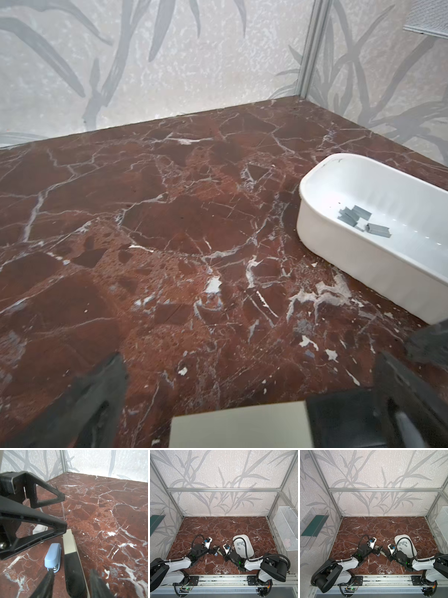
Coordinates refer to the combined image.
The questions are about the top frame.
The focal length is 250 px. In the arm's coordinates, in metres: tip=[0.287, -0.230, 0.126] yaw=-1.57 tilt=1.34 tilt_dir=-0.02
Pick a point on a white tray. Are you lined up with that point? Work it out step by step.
White tray: pixel (338, 248)
Spot straight below the gripper: (230, 430)
Gap right in the picture ≈ 0.106 m
Gap up in the picture ≈ 0.146 m
Picture right, in the arm's axes = (cos(yaw), sin(yaw)) = (cos(-1.57), sin(-1.57)) = (0.001, -1.000)
Picture up, in the arm's axes = (-sin(yaw), cos(yaw)) = (1.000, 0.001)
Move = gap right × picture right + gap up × picture up = 0.106 × (0.001, -1.000) + 0.146 × (1.000, 0.001) = (0.146, -0.106) m
Target = tip + move = (0.287, -0.230) + (0.146, -0.106) = (0.433, -0.336) m
Distance to move = √(0.146² + (-0.106)²) = 0.180 m
Lined up (within 0.02 m)? 0.180 ≥ 0.02, so no
